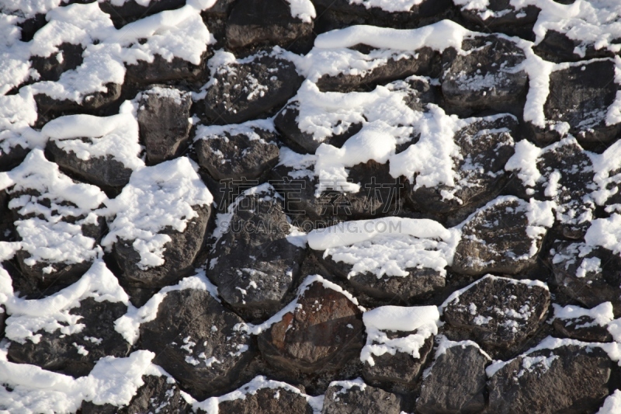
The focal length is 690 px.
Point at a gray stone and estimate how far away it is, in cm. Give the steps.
Position in the image: (197, 342)
Endpoints: (159, 304), (236, 379)
Apparent size = √((236 − 159)² + (379 − 304)²) = 107 px
Actual size ≈ 29.4 cm
Distance from the camera = focal length × actual size / apparent size = 690 × 29.4 / 107 = 189.6 cm
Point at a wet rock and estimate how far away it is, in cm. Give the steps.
Position in the image: (310, 144)
Endpoints: (282, 137), (434, 90)
Apparent size = √((434 − 282)² + (137 − 90)²) = 159 px
Actual size ≈ 44.8 cm
Distance from the camera = focal length × actual size / apparent size = 690 × 44.8 / 159 = 194.4 cm
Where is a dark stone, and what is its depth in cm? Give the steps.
Position in the image: (255, 255)
Endpoints: (252, 319), (261, 186)
Apparent size = √((261 − 252)² + (319 − 186)²) = 133 px
Actual size ≈ 37.1 cm
Distance from the camera = focal length × actual size / apparent size = 690 × 37.1 / 133 = 192.5 cm
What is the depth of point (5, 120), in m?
1.93
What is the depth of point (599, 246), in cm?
184.4
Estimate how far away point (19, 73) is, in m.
1.94
